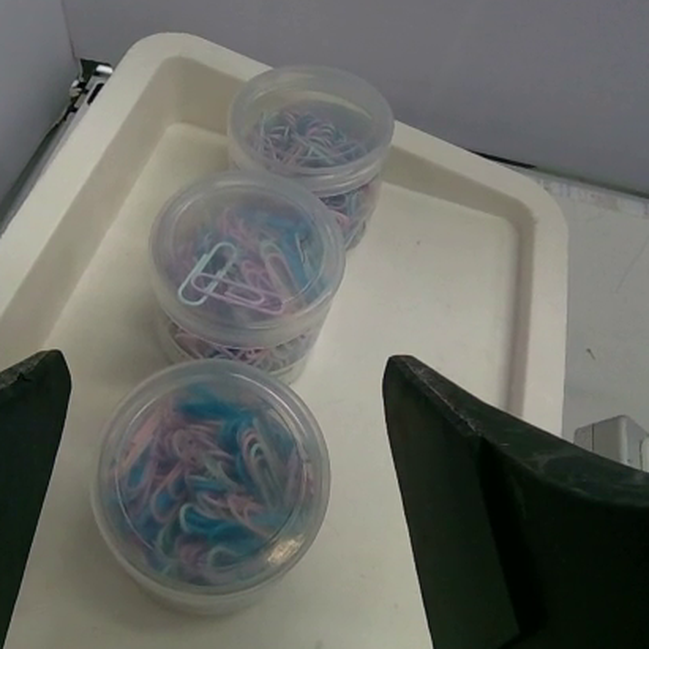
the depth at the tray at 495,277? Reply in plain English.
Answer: Somewhere near 9.8 in.
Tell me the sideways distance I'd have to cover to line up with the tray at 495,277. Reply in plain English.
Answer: Should be 4.2 in to the right.
